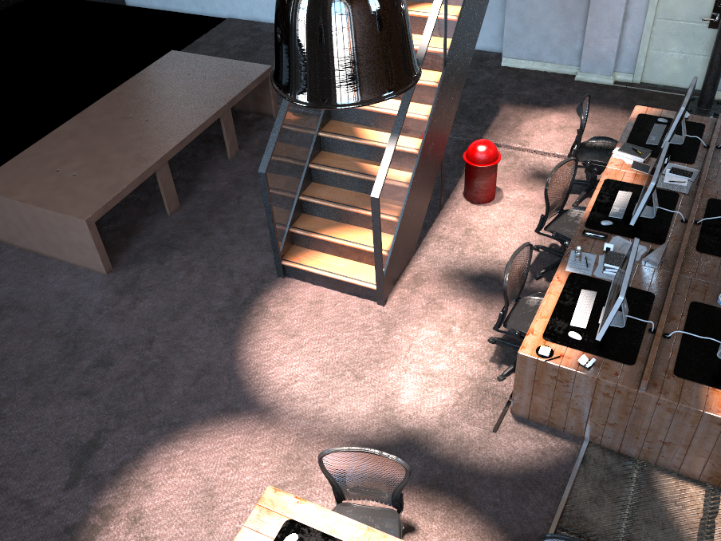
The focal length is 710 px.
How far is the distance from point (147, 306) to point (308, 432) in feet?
7.68

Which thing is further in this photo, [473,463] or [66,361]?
[66,361]

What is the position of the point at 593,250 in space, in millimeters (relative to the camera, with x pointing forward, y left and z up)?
(6174, -2024, 176)

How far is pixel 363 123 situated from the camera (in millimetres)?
7267

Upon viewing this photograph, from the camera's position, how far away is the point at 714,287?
18.8ft

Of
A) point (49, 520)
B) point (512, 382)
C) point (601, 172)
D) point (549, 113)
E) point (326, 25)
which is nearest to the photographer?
point (326, 25)

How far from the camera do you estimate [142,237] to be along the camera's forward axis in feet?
26.0

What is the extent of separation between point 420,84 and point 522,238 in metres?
2.10

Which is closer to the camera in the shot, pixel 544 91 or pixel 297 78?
pixel 297 78

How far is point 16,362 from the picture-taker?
6.58m

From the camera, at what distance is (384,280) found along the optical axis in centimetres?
674

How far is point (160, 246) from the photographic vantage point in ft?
25.5

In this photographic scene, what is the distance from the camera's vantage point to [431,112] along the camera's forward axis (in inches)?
269

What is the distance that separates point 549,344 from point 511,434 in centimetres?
83

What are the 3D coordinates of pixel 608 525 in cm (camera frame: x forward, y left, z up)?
(504, -177, -181)

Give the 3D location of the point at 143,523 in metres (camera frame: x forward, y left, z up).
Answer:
(5.24, 1.62, -1.89)

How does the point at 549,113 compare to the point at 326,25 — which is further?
the point at 549,113

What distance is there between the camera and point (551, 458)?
5.47m

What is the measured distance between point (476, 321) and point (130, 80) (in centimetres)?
576

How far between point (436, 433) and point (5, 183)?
211 inches

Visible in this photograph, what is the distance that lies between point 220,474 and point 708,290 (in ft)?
13.6

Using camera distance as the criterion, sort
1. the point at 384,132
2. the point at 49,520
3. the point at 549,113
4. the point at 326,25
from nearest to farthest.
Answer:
1. the point at 326,25
2. the point at 49,520
3. the point at 384,132
4. the point at 549,113

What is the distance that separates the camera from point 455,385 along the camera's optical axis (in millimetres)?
6075
